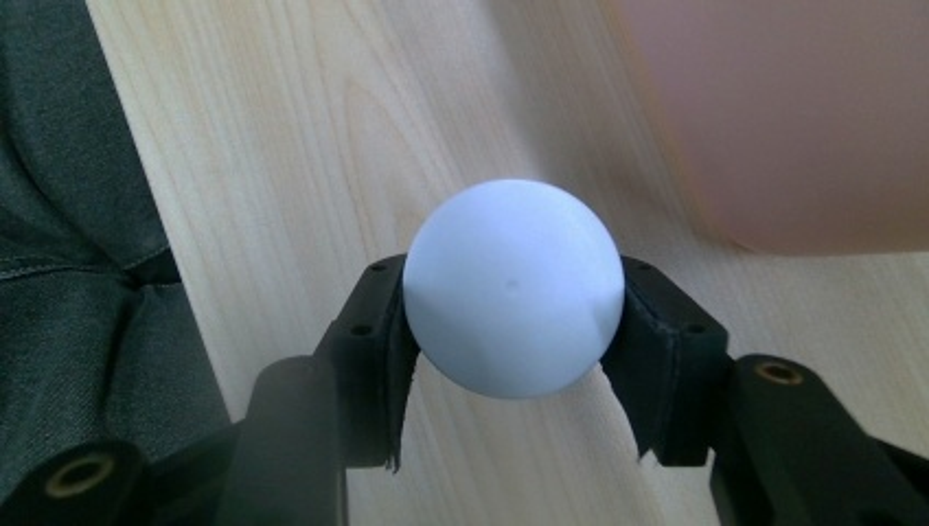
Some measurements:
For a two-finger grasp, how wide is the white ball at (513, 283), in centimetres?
4cm
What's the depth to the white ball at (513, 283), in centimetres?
7cm
